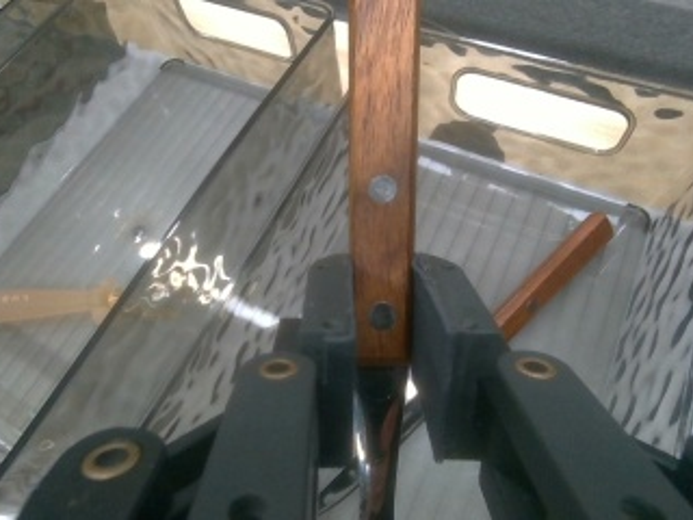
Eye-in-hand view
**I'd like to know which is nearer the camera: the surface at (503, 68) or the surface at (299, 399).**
The surface at (299, 399).

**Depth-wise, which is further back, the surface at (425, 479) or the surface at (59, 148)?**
The surface at (59, 148).

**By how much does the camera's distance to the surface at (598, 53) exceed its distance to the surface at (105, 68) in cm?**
About 86 cm.

